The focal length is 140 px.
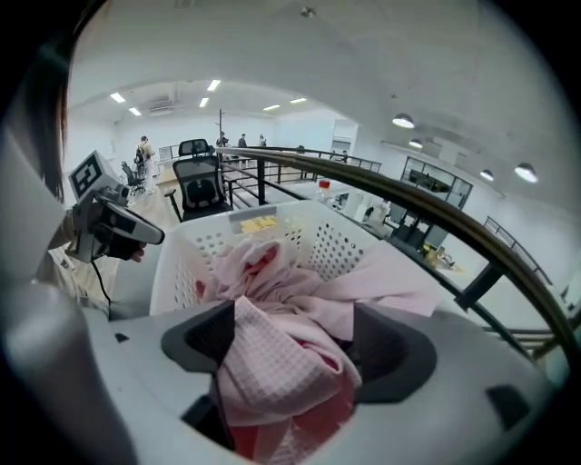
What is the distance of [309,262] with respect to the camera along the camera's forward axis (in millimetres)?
327

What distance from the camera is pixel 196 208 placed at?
1387 mm

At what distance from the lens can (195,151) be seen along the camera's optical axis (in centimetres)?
122.1

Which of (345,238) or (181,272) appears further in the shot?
(345,238)

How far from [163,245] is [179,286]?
5.1 centimetres

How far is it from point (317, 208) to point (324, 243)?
7.1 centimetres

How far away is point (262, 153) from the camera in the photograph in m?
0.899

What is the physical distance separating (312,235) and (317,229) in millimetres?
20

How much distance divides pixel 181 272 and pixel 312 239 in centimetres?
24.2

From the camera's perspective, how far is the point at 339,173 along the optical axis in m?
0.526

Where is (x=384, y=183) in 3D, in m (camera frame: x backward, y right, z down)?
(-0.410, 0.322, -0.183)

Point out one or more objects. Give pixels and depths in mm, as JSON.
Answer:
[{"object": "black office chair", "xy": [201, 186], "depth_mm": 1377}]

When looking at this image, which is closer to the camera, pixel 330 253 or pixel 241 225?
pixel 241 225

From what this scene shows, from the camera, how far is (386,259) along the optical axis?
0.532 ft

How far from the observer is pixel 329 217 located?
0.794 feet

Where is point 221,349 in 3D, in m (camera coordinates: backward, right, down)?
(-0.061, -0.040, 0.065)

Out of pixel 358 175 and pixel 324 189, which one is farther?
pixel 358 175

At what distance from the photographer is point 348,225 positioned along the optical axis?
211 mm
